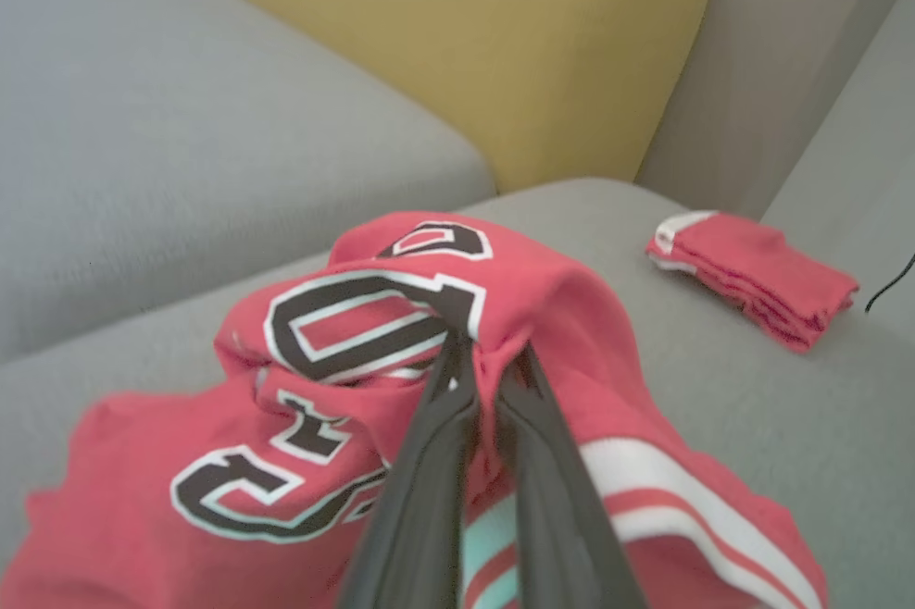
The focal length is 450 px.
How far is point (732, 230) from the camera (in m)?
0.428
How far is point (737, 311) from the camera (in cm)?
38.9
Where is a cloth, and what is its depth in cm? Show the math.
Pixel: (787, 291)
Edges: (669, 217), (831, 319)
Apparent size = sqrt((831 - 669)**2 + (319 - 217)**2) = 191 px
Physical size ~ 15.4 cm
Depth = focal length * physical size / apparent size = 450 * 15.4 / 191 = 36.3 cm
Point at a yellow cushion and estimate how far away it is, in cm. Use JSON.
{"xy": [528, 33], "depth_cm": 58.7}
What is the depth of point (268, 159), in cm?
47.9
